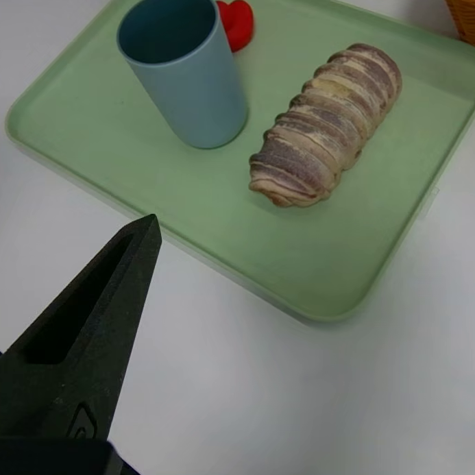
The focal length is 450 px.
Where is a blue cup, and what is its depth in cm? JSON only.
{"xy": [172, 41], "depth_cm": 33.5}
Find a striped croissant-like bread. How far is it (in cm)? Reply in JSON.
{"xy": [318, 136], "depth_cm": 31.8}
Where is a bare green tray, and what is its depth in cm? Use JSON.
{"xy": [312, 252], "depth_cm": 33.2}
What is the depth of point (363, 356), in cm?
30.0
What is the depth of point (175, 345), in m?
0.32
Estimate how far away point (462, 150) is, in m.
0.35
